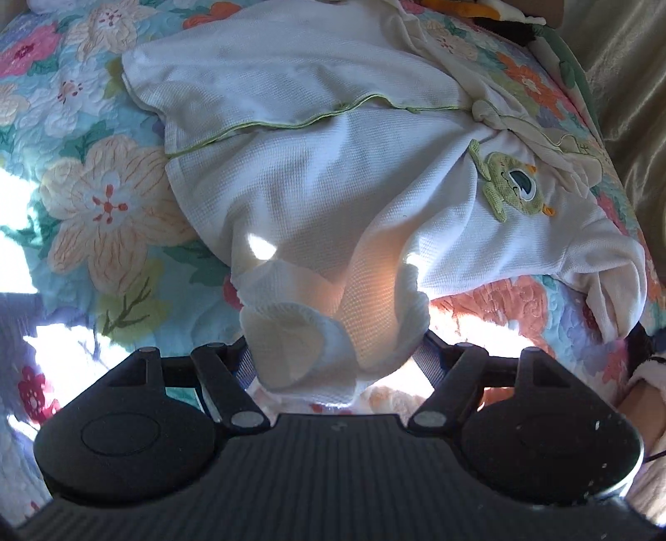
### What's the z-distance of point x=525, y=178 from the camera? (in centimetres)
33.9

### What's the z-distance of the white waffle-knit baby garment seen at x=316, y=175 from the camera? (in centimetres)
25.1

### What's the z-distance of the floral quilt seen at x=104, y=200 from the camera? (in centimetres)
20.2

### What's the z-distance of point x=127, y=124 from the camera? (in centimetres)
24.0

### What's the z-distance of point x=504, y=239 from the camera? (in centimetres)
28.6

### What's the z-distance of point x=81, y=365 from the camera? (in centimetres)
15.0

